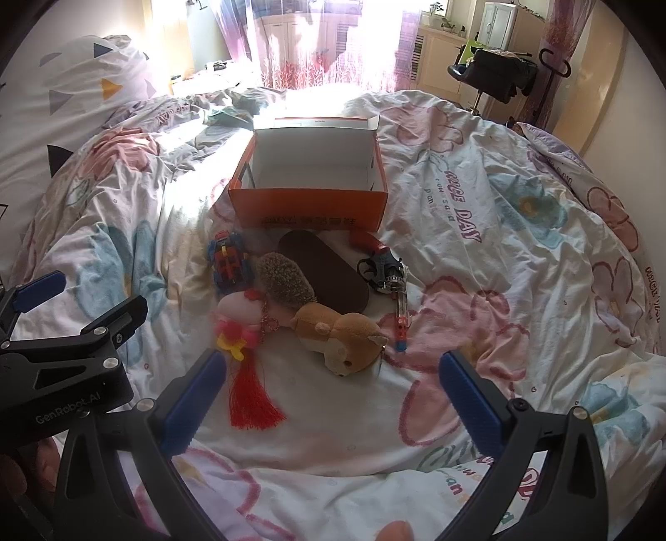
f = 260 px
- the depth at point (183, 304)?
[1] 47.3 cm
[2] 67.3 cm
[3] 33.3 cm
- 3
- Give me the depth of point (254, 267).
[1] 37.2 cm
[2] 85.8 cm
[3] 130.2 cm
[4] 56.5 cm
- 1
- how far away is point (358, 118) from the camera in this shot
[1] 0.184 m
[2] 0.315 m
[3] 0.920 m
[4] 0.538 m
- 4
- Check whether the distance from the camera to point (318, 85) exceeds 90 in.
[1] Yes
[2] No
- 2
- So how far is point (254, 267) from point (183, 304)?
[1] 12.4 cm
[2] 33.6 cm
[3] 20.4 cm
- 1
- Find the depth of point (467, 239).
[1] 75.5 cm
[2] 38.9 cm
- 2
